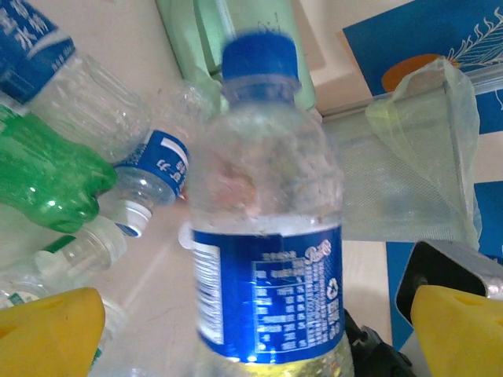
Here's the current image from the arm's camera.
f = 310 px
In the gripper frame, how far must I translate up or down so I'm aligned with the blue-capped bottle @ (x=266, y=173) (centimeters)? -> up by 3 cm
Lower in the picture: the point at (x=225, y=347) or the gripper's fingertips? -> the point at (x=225, y=347)
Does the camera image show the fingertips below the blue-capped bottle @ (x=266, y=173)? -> yes
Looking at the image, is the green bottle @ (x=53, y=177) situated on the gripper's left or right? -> left
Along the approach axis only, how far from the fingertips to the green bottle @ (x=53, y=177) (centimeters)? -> around 10 cm
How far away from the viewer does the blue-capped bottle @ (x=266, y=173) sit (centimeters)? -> around 10 cm
